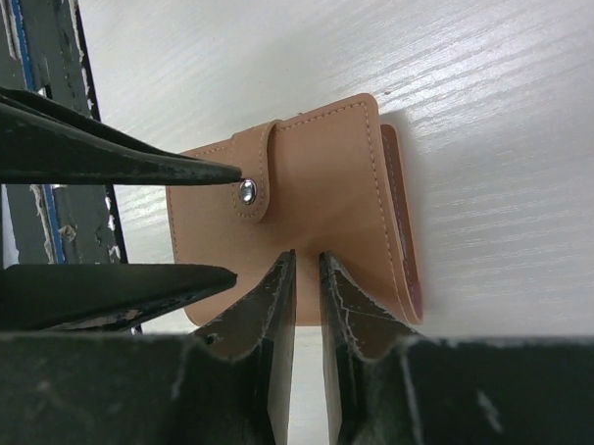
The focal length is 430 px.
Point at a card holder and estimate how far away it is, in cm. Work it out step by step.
Pixel: (321, 202)
Opposite edges: (274, 121), (305, 324)
Size in the image = √((305 - 274)² + (324 - 121)²) = 205 px
True size ≈ 7.9 cm
Depth = focal length · true size / size in the image = 430 · 7.9 / 205 = 16.6 cm
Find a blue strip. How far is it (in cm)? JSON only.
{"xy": [26, 67], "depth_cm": 29.0}
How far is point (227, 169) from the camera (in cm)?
14.2
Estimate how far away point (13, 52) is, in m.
0.293
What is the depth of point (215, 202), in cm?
17.7
